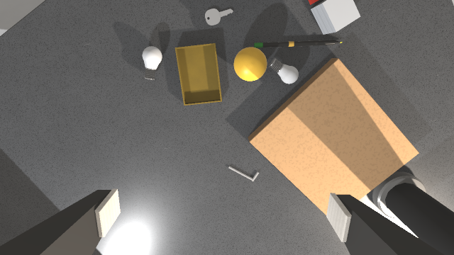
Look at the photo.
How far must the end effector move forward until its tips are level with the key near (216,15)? About 32.4 centimeters.
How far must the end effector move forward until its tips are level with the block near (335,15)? About 27.9 centimeters.
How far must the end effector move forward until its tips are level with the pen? About 32.0 centimeters.
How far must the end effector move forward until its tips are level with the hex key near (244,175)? About 31.9 centimeters.
